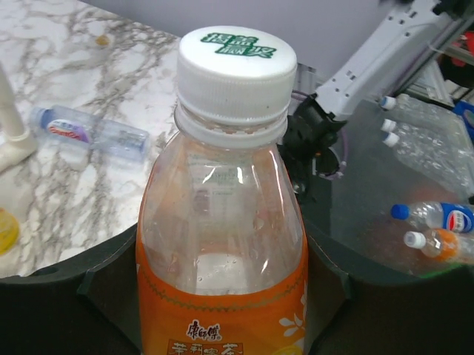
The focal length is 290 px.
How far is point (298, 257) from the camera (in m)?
0.095
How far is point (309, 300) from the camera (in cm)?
9.7
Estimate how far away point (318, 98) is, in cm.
48.9
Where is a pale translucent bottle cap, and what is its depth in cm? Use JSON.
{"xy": [238, 70], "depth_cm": 6.3}
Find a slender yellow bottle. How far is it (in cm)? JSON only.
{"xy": [9, 223], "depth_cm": 36.3}
